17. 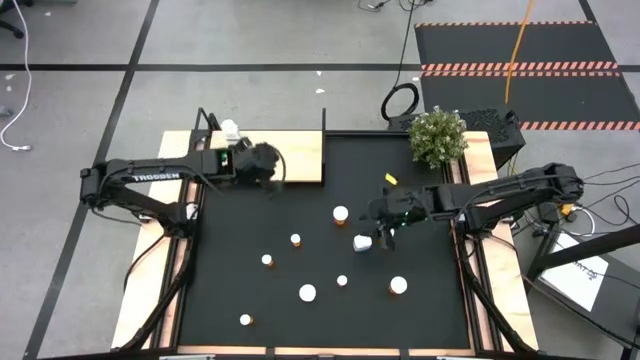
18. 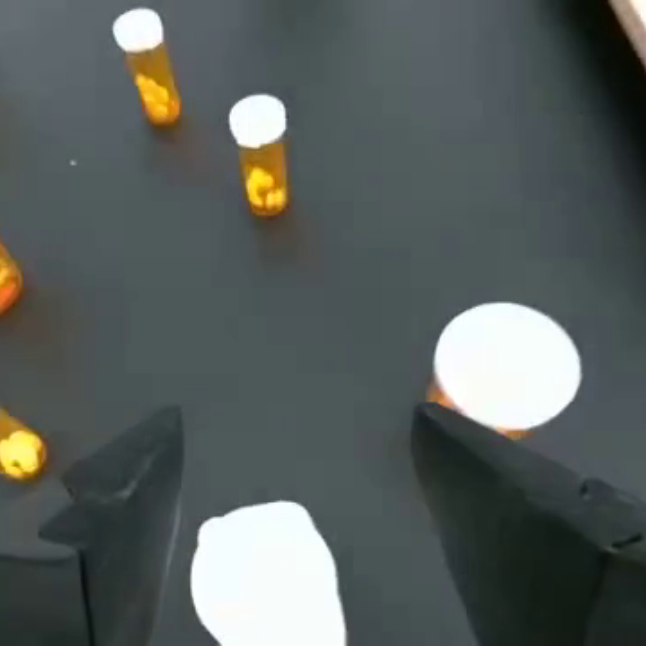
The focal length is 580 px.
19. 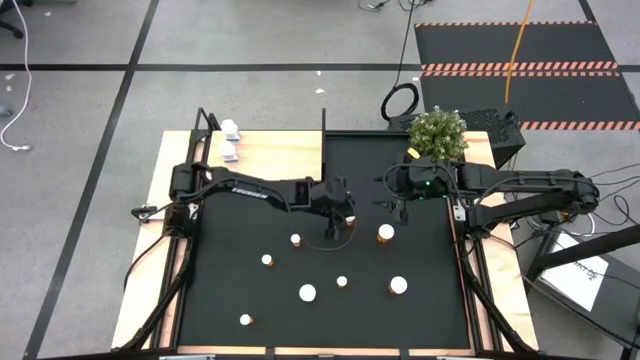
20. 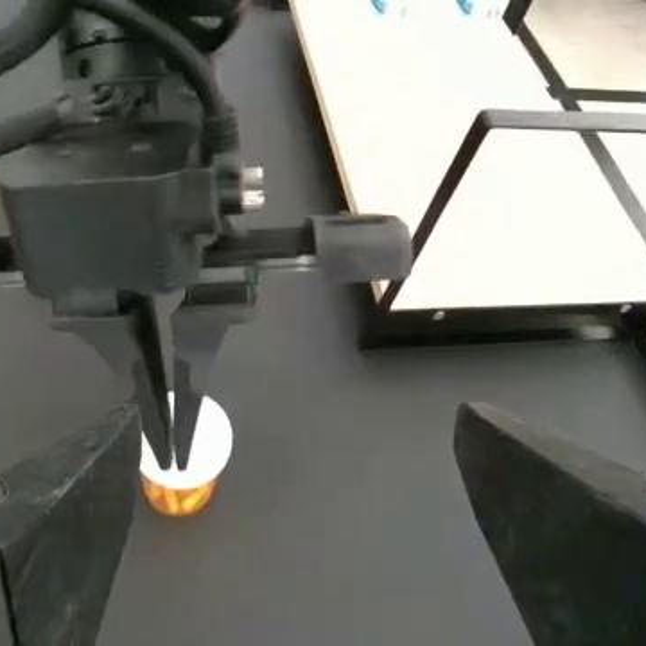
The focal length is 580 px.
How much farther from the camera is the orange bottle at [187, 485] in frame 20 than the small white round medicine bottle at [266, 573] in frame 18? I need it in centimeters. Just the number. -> 10.3
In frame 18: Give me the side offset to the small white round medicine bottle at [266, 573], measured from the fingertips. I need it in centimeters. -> left by 0.3
